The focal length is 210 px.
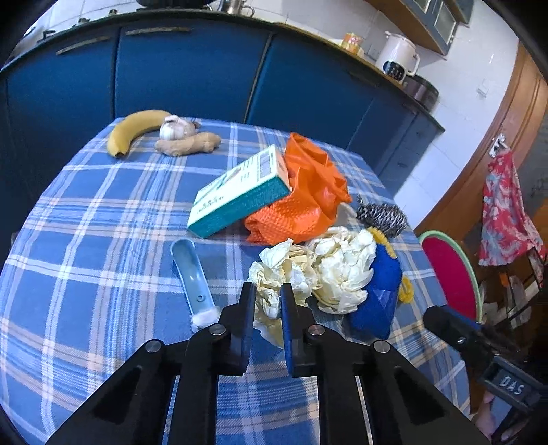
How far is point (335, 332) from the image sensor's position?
0.248 ft

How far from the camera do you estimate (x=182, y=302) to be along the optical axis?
0.138 metres

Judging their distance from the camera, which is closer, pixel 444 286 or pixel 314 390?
pixel 314 390

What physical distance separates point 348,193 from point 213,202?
8.63 inches

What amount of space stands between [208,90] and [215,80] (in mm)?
33

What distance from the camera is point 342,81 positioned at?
0.533 m

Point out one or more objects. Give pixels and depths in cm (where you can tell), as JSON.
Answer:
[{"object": "red bin", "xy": [448, 270], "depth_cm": 37.7}, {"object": "steel scourer", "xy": [384, 213], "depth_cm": 23.8}, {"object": "blue plastic scoop", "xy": [192, 274], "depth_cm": 15.0}, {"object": "crumpled cream paper wad", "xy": [274, 274], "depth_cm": 12.3}, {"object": "teal-and-white carton", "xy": [239, 191], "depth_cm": 14.8}, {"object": "checked tablecloth", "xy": [85, 211]}]

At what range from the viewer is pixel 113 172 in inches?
7.80

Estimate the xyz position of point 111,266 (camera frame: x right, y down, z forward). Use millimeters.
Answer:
(-126, 26, 134)

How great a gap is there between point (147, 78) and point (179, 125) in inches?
11.47

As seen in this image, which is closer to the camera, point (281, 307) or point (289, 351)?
point (289, 351)

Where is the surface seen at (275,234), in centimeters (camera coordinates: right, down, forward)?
(0.5, 0.0, 15.5)

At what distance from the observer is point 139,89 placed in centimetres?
35.1

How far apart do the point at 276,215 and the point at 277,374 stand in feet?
0.375

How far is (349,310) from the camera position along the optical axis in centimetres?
14.4

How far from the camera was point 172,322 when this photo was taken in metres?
0.126

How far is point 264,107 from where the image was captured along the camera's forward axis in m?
0.541

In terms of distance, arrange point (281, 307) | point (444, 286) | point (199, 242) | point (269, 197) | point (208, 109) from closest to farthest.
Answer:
point (281, 307) < point (269, 197) < point (199, 242) < point (444, 286) < point (208, 109)
